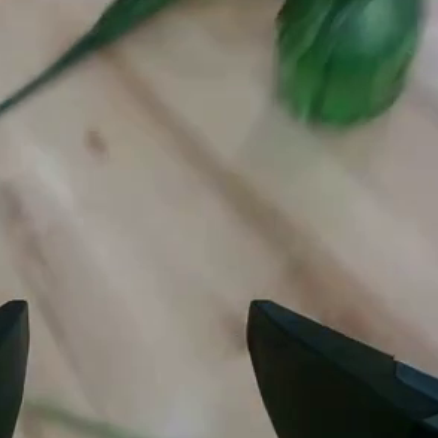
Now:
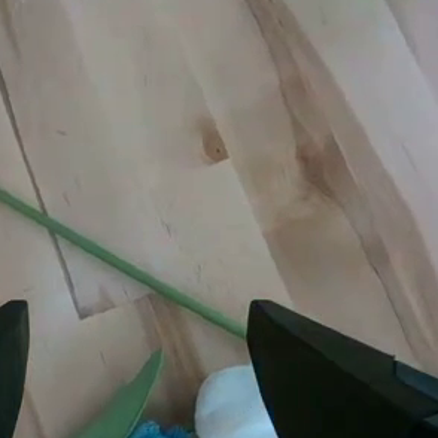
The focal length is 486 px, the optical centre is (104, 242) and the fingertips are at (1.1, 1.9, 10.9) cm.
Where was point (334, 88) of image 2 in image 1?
[333, 259]
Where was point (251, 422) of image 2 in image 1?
out of view
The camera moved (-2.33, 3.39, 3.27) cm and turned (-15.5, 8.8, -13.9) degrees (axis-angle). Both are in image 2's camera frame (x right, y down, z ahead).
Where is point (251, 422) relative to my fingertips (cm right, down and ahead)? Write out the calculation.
Same point in image 1: out of view, so can't triangulate
Depth ≈ 17.4 cm
Right of the camera = (x - centre x) × depth / focal length = (251 - 104) × 17.4 / 486 = 5.3 cm
Down from the camera = (y - centre y) × depth / focal length = (422 - 242) × 17.4 / 486 = 6.4 cm
Offset = (right, down, depth) - fingertips = (5.3, 6.4, 17.4) - (1.1, 1.9, 10.9) = (4.2, 4.5, 6.5) cm
Would the fingertips close on that exact spot? no
